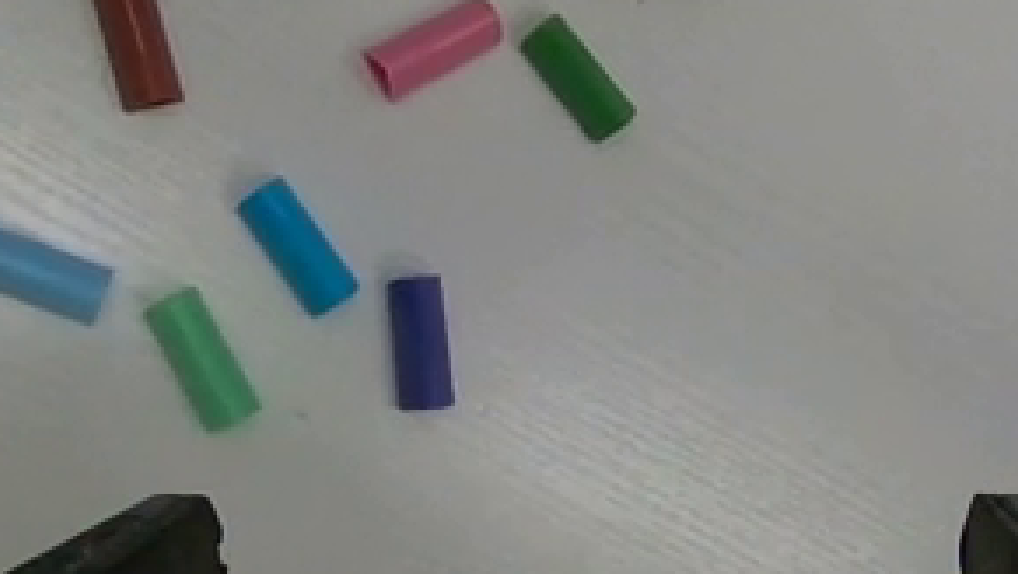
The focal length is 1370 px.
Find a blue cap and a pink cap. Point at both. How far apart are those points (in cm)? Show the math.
Blue cap: pixel (271, 211), depth ≈ 29.6 cm
Pink cap: pixel (460, 36), depth ≈ 30.9 cm
Difference in the image plane ≈ 5.7 cm
Depth difference = 30.9 - 29.6 = 1.3 cm
Straight-line distance = sqrt(difference in the image plane^2 + depth difference^2) = sqrt(5.7^2 + 1.3^2) = 5.8 cm
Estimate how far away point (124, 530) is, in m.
0.131
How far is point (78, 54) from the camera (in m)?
0.284
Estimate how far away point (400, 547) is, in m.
0.314
